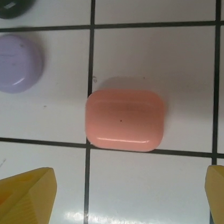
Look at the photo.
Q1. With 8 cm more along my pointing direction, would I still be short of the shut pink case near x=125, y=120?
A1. Nope.

